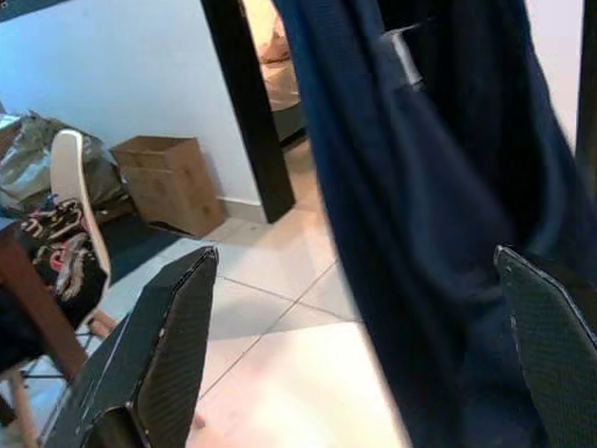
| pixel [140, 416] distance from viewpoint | 7.1cm |
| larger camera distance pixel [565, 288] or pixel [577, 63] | pixel [577, 63] |
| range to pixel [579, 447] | 7.7cm |
